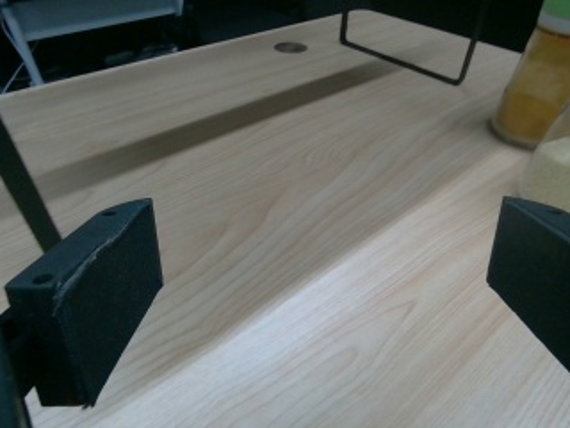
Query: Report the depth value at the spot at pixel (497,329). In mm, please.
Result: about 194 millimeters
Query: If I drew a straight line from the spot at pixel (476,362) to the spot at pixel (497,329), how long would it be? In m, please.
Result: about 0.026 meters
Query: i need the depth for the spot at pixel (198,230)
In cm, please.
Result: about 25.2 centimeters
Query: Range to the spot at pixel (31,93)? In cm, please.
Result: about 40.1 centimeters
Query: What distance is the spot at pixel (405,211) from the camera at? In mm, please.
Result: about 265 millimeters
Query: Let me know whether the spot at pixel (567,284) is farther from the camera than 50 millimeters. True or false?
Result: true
